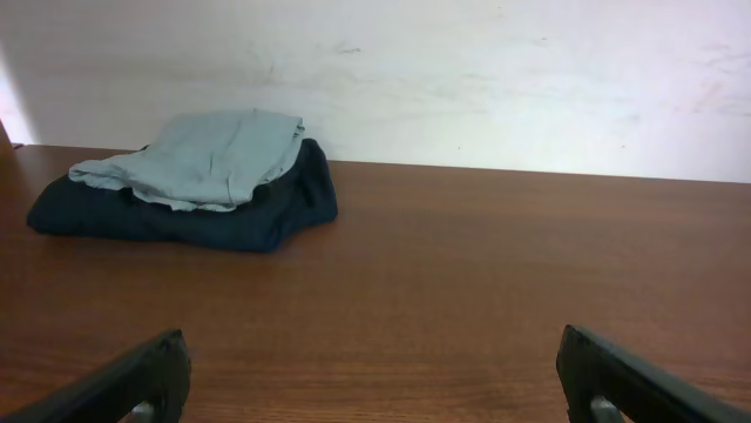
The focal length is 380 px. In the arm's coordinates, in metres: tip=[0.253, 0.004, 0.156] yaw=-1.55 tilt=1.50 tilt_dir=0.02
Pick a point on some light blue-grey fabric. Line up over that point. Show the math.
Light blue-grey fabric: pixel (220, 152)
Spot straight below the gripper: below the image
Gap right in the image ≈ -0.175 m
Gap up in the image ≈ 0.344 m
Image right, in the arm's axes = (cos(yaw), sin(yaw)) = (cos(-1.55), sin(-1.55)) = (0.021, -1.000)
Image up, in the arm's axes = (-sin(yaw), cos(yaw)) = (1.000, 0.021)
Move = gap right × image right + gap up × image up = -0.175 × (0.021, -1.000) + 0.344 × (1.000, 0.021) = (0.340, 0.182) m
New position = tip + move = (0.253, 0.004) + (0.340, 0.182) = (0.593, 0.186) m
Distance to move = √(0.340² + 0.182²) = 0.386 m
Already lined up (within 0.02 m)? 0.386 ≥ 0.02, so no
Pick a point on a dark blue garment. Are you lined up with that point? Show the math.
Dark blue garment: pixel (82, 210)
Spot straight below the gripper: below the image
Gap right in the image ≈ -0.300 m
Gap up in the image ≈ 0.275 m
Image right, in the arm's axes = (cos(yaw), sin(yaw)) = (cos(-1.55), sin(-1.55)) = (0.021, -1.000)
Image up, in the arm's axes = (-sin(yaw), cos(yaw)) = (1.000, 0.021)
Move = gap right × image right + gap up × image up = -0.300 × (0.021, -1.000) + 0.275 × (1.000, 0.021) = (0.269, 0.306) m
New position = tip + move = (0.253, 0.004) + (0.269, 0.306) = (0.522, 0.310) m
Distance to move = √(0.269² + 0.306²) = 0.407 m
Lined up (within 0.02 m)? 0.407 ≥ 0.02, so no
